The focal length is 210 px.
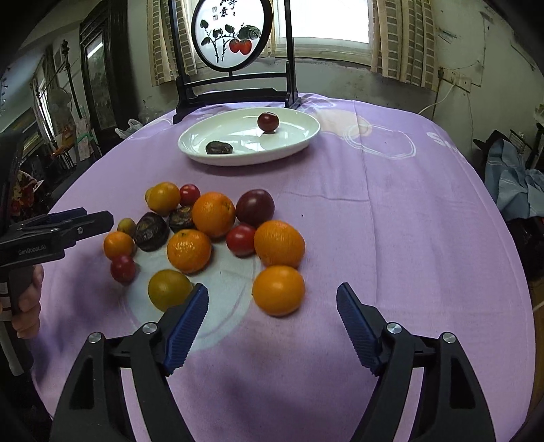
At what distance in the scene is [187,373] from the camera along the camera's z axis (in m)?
0.123

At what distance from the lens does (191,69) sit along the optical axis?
902 millimetres

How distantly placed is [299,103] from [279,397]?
619mm

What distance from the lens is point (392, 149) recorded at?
1.040ft

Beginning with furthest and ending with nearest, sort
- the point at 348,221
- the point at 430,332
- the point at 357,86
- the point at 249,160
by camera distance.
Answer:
the point at 357,86 → the point at 249,160 → the point at 348,221 → the point at 430,332

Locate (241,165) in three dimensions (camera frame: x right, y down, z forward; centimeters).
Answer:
(-4.4, -9.2, 28.1)

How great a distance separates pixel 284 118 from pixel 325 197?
254 millimetres

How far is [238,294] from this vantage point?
0.171 meters

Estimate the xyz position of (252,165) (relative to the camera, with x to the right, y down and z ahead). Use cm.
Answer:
(-3.1, -10.0, 30.4)

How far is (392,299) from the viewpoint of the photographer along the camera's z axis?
0.152 metres

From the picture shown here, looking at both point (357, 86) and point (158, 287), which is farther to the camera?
point (357, 86)

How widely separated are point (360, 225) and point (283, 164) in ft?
0.491

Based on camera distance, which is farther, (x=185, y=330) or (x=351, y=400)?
(x=351, y=400)

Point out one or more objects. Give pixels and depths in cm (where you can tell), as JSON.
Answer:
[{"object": "round painted screen", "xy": [231, 30]}, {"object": "white plate", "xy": [299, 135]}, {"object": "dark wrinkled fruit", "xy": [219, 147], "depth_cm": 29.5}, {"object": "dark red plum", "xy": [268, 121], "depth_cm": 34.6}]

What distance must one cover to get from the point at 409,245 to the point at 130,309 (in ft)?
0.947

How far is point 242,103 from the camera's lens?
1.760ft

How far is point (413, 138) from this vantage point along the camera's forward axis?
34.6 centimetres

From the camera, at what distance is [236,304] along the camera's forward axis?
0.542ft
